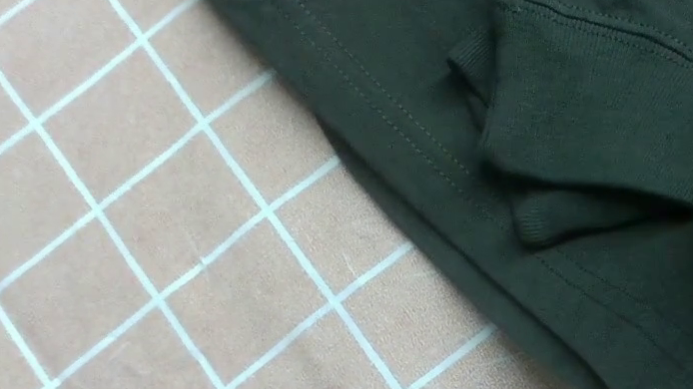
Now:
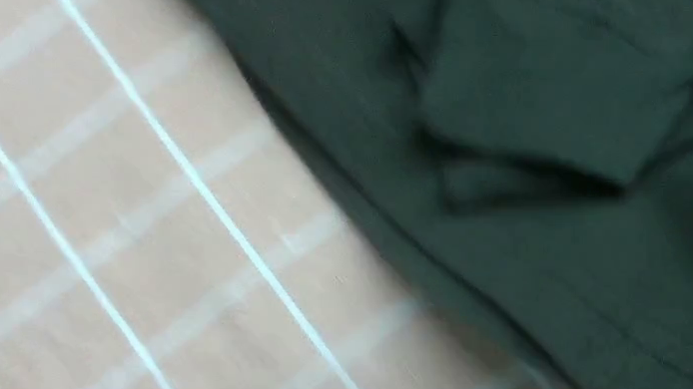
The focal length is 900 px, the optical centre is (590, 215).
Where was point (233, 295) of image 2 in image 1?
[304, 328]
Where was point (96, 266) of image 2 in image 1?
[172, 298]
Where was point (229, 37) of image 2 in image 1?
[300, 72]
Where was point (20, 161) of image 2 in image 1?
[98, 192]
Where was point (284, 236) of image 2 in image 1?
[355, 272]
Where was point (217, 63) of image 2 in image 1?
[288, 97]
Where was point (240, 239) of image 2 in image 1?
[311, 273]
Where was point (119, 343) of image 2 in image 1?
[195, 375]
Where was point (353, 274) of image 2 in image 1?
[422, 310]
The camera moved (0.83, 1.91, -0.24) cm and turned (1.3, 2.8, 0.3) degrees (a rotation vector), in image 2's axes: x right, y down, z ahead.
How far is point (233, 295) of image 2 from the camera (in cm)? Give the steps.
In image 1: (304, 328)
Lens distortion: small
Corrected for the turn = (304, 328) rotated by (-1.3, -2.8, -0.3) degrees = (254, 353)
Shift in y = 353 - 295 = 58 px
Pixels from centre = 353 - 215 = 138 px
Depth = (focal length * move down - pixels from centre * move ahead) / shift = (900 * 1.91 - 138 * (-0.24)) / 58 = (1719 - (-33.12)) / 58 = 1752.12 / 58 = 30.2 cm
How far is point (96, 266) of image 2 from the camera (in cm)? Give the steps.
In image 1: (172, 298)
Lens distortion: small
Corrected for the turn = (172, 298) rotated by (-1.3, -2.8, -0.3) degrees = (117, 323)
Shift in y = 323 - 266 = 57 px
Pixels from centre = 323 - 215 = 108 px
Depth = (focal length * move down - pixels from centre * move ahead) / shift = (900 * 1.91 - 108 * (-0.24)) / 57 = (1719 - (-25.92)) / 57 = 1744.92 / 57 = 30.6 cm
